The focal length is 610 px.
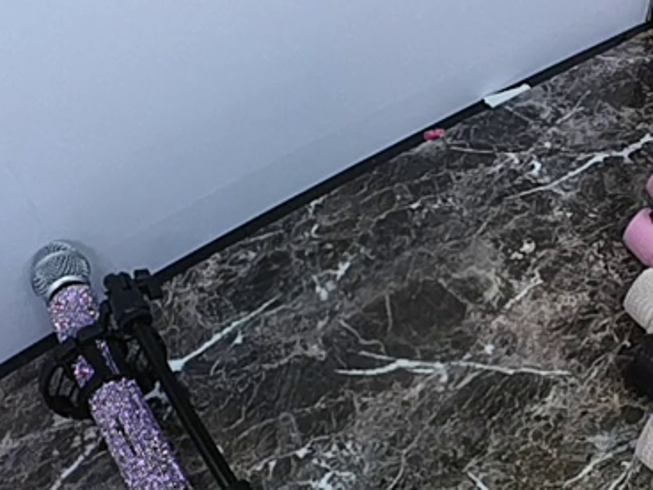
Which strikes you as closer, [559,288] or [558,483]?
[558,483]

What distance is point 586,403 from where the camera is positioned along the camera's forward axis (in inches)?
15.41

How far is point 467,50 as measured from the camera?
2.015 feet

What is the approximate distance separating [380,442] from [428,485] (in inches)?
1.78

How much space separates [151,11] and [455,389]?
35.1 cm

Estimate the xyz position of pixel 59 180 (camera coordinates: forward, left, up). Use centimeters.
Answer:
(44.8, 21.1, 5.0)

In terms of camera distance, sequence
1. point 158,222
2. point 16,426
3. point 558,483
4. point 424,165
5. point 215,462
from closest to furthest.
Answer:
1. point 215,462
2. point 558,483
3. point 16,426
4. point 158,222
5. point 424,165

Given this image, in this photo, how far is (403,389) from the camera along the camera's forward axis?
42.4 cm

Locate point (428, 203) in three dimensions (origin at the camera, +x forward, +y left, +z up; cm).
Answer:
(54.8, -9.3, 3.8)

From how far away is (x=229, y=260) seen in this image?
53.5cm

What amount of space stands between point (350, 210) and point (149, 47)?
0.231 meters

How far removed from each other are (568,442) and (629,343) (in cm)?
9.9

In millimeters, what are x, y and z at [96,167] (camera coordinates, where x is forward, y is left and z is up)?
(463, 184, 61)

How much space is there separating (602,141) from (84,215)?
50.0cm

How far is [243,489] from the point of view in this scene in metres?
0.296

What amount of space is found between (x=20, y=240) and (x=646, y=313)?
486 mm

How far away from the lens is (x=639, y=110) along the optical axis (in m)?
0.605

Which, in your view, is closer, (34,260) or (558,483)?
(558,483)

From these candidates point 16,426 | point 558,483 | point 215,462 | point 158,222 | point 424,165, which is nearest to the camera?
point 215,462

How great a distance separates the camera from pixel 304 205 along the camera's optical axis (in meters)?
0.573

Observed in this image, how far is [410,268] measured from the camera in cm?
50.0

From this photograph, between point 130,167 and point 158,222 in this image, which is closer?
point 130,167

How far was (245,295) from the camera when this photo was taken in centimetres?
50.5
